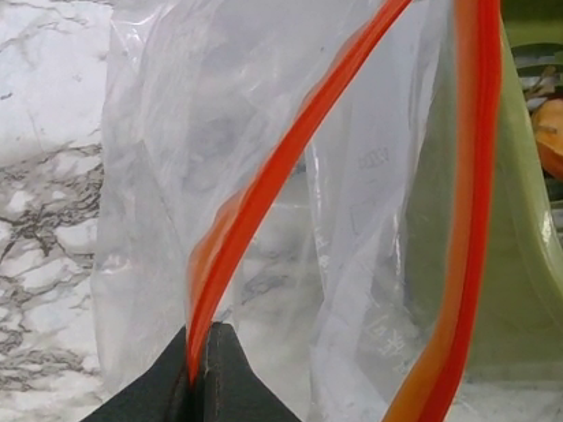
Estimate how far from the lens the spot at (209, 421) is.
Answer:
Looks like 8.4 centimeters.
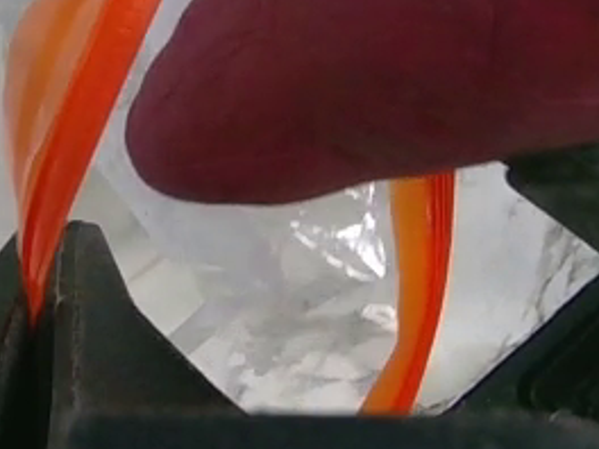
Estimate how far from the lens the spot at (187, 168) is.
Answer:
Looks like 13.5 centimeters.
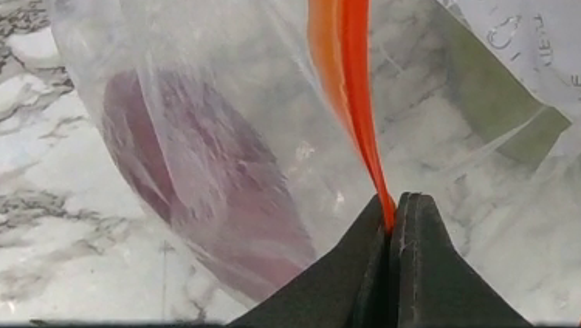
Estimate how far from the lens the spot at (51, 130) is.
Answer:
Looks like 33.2 centimeters.
